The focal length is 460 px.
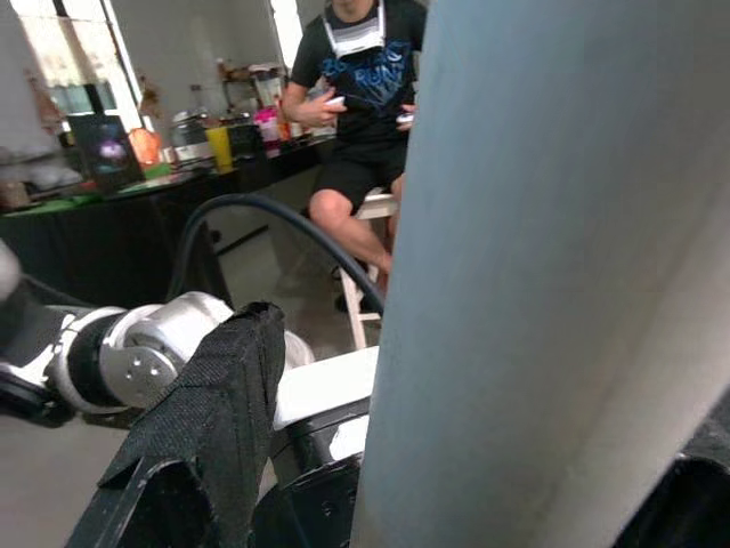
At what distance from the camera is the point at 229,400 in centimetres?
7.0

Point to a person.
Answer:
(365, 102)

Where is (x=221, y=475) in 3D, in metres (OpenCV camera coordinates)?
(-0.021, 0.030, 0.067)

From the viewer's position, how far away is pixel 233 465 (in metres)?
0.070

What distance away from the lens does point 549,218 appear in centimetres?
4.9

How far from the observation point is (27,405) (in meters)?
0.297

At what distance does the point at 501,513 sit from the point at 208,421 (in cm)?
4.2

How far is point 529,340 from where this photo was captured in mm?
56

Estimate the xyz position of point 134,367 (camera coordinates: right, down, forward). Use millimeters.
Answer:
(-132, 55, 257)

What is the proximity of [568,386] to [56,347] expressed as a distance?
0.332 meters

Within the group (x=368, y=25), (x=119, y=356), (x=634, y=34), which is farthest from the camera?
(x=368, y=25)

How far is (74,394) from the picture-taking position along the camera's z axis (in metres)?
0.288

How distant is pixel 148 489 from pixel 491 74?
6.4 cm

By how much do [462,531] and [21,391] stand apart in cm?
33.3

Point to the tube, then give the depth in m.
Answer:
(572, 285), 0.052 m

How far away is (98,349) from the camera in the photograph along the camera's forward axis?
0.893ft

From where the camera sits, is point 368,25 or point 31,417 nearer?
point 31,417

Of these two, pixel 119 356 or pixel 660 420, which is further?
pixel 119 356

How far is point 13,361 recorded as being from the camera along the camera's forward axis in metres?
0.292
